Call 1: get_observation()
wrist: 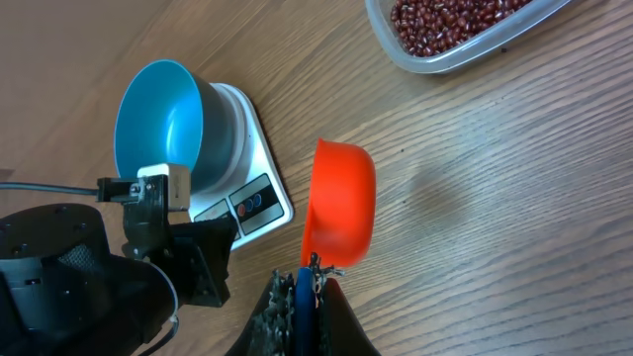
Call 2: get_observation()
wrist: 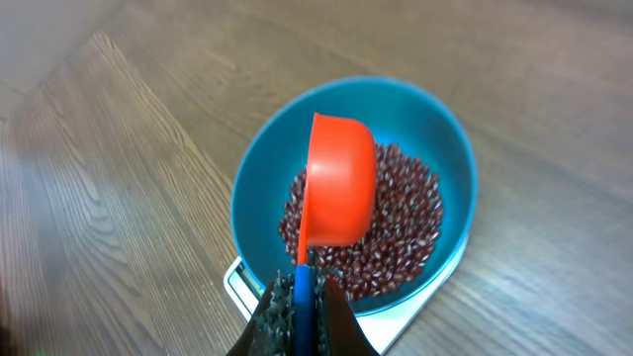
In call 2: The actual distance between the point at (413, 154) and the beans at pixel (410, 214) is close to 2.1 inches.
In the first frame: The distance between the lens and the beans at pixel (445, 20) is 10.5 inches.
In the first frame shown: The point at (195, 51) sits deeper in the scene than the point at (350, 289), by 6.0 inches.
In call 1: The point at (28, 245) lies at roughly 6.5 inches from the camera.
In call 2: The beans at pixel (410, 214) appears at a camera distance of 9.3 inches.
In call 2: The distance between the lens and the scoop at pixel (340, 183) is 5.0 inches.
